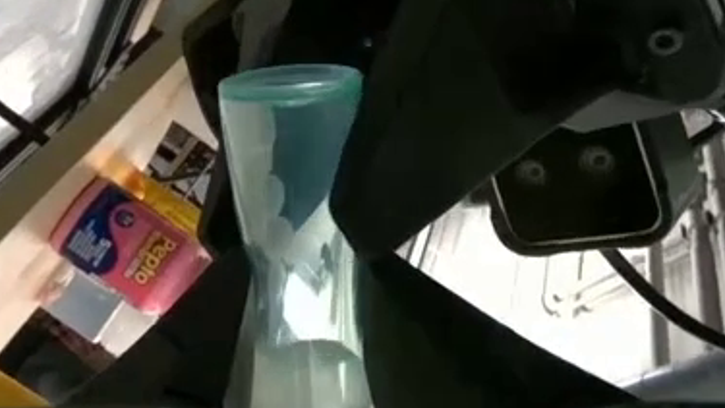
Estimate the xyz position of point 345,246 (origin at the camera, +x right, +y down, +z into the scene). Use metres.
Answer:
(-0.003, 0.006, 0.092)

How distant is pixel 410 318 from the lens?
0.273 ft

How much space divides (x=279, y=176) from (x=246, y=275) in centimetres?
1.6

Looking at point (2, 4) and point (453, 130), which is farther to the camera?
point (2, 4)

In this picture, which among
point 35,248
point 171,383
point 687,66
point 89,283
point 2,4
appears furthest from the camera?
point 2,4

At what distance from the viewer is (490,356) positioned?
0.072 m

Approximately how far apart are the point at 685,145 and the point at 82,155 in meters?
0.180

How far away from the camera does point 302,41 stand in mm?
136

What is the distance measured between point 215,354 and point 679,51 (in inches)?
3.75

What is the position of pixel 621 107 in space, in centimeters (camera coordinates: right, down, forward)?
(4.6, -1.8, 12.0)

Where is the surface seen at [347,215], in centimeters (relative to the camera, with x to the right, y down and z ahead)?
(-0.3, 0.2, 8.8)

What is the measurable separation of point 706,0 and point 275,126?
0.257 ft

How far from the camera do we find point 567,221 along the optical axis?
0.619 ft

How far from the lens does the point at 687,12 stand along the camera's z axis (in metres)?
0.113

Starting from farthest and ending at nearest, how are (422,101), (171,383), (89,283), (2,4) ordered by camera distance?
(2,4)
(89,283)
(422,101)
(171,383)

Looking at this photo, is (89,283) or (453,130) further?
(89,283)

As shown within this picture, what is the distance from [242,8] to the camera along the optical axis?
165 mm

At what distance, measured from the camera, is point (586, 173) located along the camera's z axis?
0.606 ft

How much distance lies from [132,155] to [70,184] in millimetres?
94

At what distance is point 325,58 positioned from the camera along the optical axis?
0.138 m

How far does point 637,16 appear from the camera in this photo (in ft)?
0.375

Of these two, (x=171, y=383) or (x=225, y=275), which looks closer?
(x=171, y=383)

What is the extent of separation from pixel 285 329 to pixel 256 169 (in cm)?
2.7
